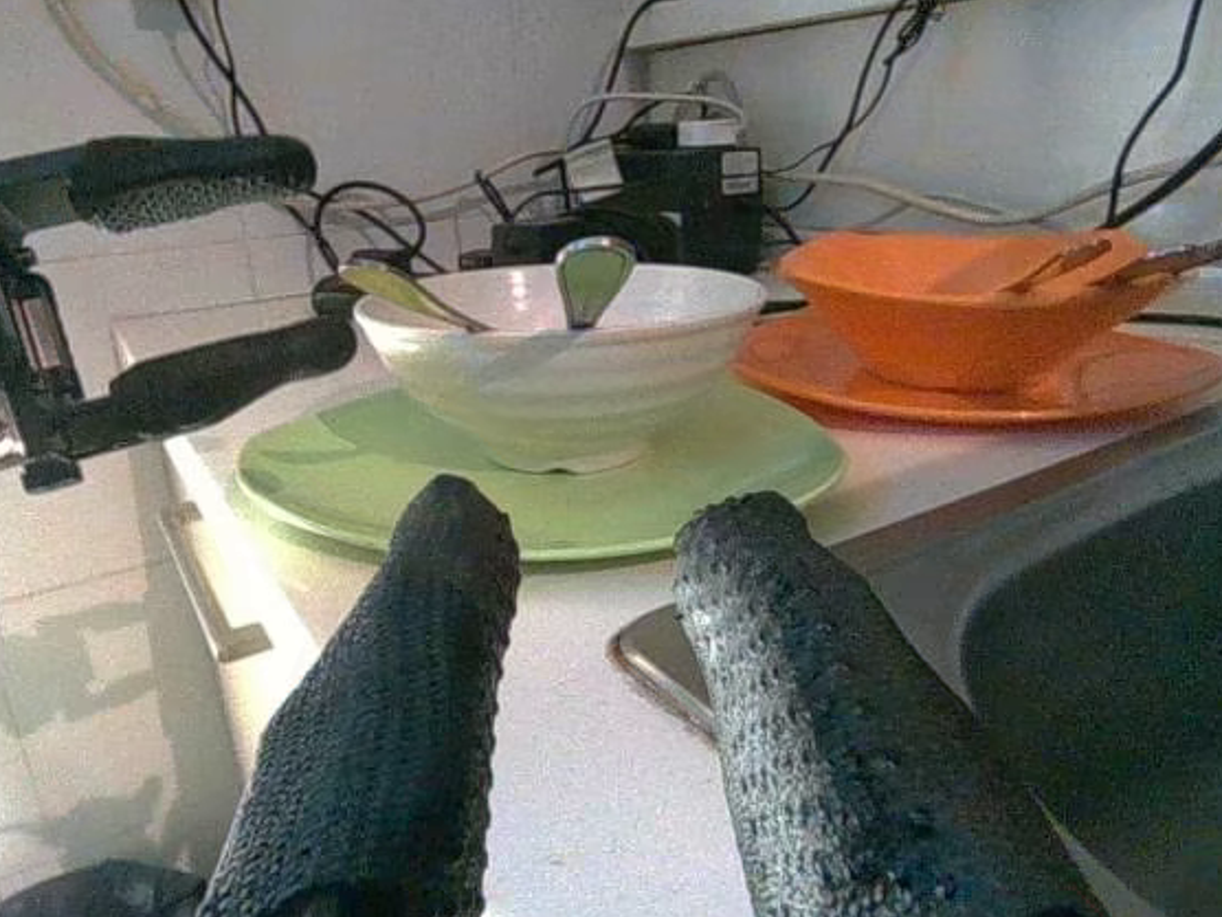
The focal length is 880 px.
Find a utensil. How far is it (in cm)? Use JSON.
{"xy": [590, 264], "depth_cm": 24.6}
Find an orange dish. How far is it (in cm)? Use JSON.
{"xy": [985, 341], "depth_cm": 38.0}
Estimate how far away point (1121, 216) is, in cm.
47.6
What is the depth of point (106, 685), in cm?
85.2
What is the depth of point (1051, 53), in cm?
54.5
